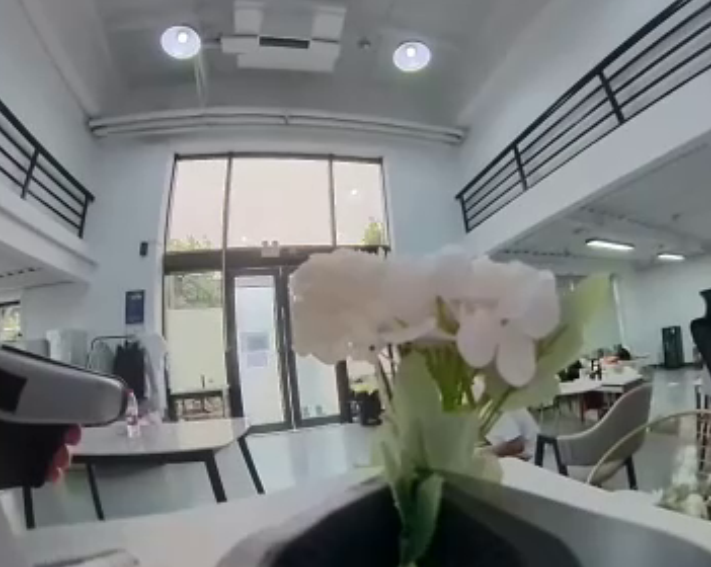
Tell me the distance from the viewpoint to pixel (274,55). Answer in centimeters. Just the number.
396.4
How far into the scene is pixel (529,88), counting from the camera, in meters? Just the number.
3.377
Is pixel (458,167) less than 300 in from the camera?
Yes.
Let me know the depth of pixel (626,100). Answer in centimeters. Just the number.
204.8
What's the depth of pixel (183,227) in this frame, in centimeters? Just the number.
463.6
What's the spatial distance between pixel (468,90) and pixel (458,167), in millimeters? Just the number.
1370
